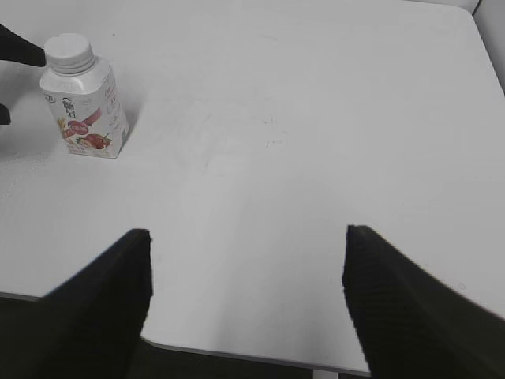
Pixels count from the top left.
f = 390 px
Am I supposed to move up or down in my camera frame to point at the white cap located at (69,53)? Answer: up
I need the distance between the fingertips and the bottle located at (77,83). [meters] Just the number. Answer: 0.307
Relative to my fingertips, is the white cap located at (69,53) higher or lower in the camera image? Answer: higher
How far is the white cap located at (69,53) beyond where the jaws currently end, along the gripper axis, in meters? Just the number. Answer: 0.265
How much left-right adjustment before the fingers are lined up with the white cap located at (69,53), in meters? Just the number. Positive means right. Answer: -0.156
